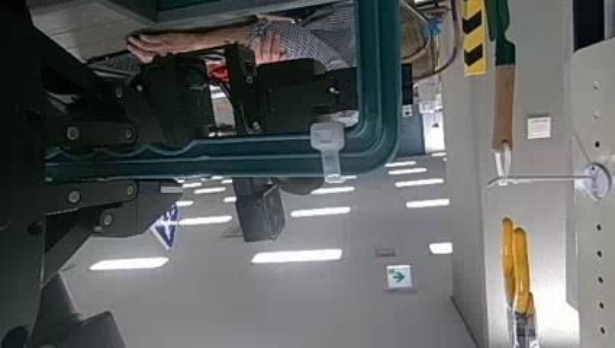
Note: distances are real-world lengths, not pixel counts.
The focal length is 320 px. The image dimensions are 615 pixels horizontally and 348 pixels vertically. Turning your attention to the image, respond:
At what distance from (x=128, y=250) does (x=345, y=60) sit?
3.88 metres

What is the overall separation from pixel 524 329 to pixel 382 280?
2751 mm

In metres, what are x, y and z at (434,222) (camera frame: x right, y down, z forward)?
(1.435, 0.517, 3.609)

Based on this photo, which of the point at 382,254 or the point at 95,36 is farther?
the point at 382,254

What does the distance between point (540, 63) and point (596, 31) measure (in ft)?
4.77

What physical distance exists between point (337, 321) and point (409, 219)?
1637 millimetres

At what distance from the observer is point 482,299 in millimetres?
2049

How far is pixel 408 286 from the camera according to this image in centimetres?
282.8

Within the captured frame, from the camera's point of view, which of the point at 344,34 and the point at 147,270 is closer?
the point at 344,34

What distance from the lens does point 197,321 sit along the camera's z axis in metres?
2.77

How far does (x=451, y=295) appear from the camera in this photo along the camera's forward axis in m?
2.67

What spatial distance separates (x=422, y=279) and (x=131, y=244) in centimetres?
339.9

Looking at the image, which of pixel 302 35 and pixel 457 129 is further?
pixel 457 129

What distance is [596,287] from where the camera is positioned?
339 millimetres

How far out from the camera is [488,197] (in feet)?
6.16

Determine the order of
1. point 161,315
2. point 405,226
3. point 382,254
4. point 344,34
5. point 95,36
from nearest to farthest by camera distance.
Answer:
point 95,36 < point 344,34 < point 161,315 < point 382,254 < point 405,226

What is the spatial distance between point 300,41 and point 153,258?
3.51 metres

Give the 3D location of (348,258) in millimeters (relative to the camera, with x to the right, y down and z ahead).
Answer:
(407, 841, 3256)

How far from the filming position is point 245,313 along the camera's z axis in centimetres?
278.4

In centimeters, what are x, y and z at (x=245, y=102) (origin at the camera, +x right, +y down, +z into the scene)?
(-4.9, -5.8, 24.1)

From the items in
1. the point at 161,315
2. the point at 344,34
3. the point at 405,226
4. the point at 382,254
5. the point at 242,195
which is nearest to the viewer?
the point at 242,195

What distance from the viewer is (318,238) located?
11.967 ft

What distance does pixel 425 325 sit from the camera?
96.42 inches
